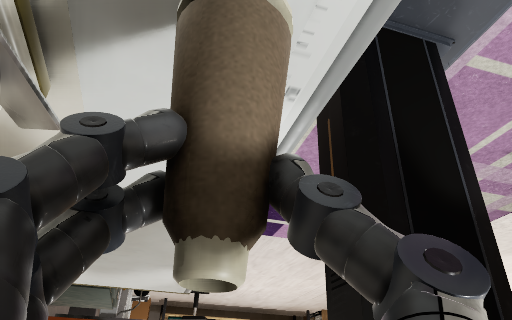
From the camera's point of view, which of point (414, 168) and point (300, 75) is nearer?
point (300, 75)

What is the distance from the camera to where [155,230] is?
56.8cm

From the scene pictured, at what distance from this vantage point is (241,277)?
0.343 feet

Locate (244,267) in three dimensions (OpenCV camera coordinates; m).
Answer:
(-0.003, 0.031, 0.107)

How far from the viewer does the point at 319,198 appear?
10.1 cm

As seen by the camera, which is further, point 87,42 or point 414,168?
point 414,168

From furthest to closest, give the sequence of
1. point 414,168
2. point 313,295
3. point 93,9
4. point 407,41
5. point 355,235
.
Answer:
point 313,295, point 407,41, point 414,168, point 93,9, point 355,235

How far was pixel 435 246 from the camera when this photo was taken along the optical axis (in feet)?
0.289

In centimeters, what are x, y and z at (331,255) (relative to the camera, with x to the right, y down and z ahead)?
(1.9, 2.5, 9.6)

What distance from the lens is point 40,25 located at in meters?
0.244

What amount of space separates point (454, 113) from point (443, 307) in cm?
76.7

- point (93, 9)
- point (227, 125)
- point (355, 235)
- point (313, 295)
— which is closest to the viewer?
point (355, 235)

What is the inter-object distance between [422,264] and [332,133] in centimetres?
66.2

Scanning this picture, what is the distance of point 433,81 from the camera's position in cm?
76.9

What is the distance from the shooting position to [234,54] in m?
0.127

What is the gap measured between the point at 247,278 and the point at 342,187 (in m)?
3.983

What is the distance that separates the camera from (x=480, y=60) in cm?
124.9

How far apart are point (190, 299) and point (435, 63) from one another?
4.795 meters

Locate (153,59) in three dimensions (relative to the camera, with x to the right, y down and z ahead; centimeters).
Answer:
(-7.3, -7.2, 26.8)

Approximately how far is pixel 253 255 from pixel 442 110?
2.667 m

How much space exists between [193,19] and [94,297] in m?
1.560

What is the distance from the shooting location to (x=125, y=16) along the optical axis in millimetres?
237

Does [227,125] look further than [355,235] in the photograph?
Yes
